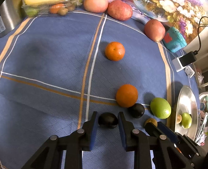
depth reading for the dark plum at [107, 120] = 11.4 centimetres
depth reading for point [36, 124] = 9.7 centimetres
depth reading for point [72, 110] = 12.2 centimetres
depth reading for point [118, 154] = 11.8 centimetres
